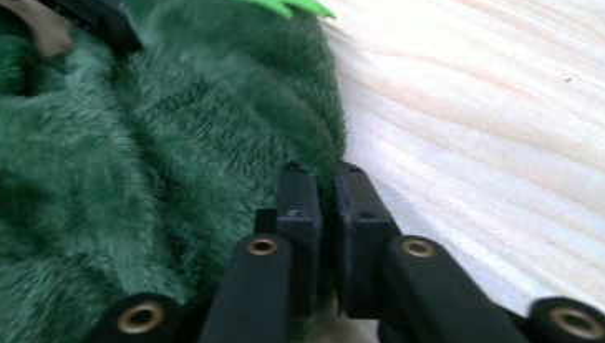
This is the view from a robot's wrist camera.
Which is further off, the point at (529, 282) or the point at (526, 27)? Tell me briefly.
The point at (526, 27) is farther.
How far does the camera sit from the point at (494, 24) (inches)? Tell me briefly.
I'd say 5.6 inches.
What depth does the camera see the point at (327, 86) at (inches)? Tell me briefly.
About 4.0 inches from the camera.
